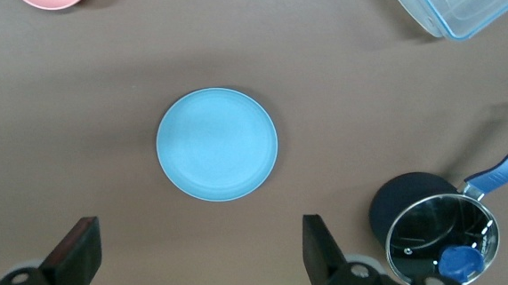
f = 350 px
Right now, the blue plate seen at (216,140) is 0.426m from the gripper tips.
